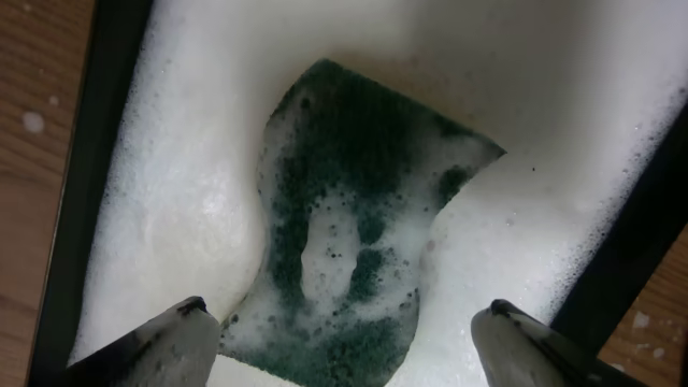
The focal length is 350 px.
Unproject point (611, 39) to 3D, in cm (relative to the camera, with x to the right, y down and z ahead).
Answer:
(9.0, -5.3, 11.8)

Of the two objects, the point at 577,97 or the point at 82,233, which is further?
the point at 82,233

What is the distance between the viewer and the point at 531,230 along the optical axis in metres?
0.142

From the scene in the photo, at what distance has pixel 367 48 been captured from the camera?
0.125m

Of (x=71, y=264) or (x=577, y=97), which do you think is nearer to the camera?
(x=577, y=97)

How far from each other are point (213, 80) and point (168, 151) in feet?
0.116

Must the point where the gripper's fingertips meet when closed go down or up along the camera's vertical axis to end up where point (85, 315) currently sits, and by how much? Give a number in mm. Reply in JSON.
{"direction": "down", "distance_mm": 25}

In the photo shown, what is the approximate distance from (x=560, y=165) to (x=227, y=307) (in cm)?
14.9

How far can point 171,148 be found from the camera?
141mm

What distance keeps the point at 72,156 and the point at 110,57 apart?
4.6 centimetres

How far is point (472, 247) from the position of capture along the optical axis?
0.143 m

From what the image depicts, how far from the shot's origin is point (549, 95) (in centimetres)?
12.7

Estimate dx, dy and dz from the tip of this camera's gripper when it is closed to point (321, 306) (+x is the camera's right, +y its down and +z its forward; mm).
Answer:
(-8, 7, 32)

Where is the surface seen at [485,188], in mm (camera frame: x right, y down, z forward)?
(54, -2, 136)

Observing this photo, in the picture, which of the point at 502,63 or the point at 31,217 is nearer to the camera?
the point at 502,63

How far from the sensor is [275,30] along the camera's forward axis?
4.89 inches

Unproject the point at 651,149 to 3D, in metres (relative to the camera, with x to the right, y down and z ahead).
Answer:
(0.119, -0.017, 0.135)

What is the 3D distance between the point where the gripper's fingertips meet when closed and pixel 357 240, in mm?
31

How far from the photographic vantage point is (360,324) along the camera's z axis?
5.08 inches

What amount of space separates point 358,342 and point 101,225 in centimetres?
12.2

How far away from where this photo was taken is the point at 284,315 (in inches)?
5.07

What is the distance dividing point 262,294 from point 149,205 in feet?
0.208

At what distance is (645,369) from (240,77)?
23.0 centimetres

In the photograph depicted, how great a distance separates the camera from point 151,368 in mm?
70

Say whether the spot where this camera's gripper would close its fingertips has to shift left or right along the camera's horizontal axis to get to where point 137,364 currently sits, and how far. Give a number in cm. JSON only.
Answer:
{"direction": "left", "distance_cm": 3.9}
